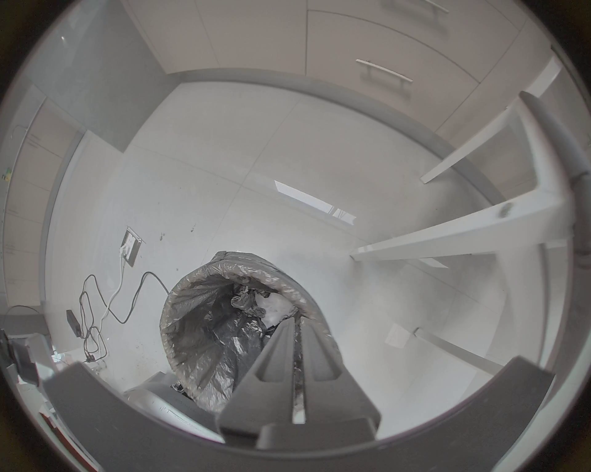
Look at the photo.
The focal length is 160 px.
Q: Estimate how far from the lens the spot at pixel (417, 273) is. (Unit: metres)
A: 0.400
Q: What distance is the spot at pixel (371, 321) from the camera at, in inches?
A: 15.2
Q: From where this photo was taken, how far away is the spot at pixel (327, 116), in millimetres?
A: 479
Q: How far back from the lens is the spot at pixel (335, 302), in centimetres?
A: 39.8
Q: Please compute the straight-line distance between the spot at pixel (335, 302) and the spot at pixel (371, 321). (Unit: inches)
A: 4.9
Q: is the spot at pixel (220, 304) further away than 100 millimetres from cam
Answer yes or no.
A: yes
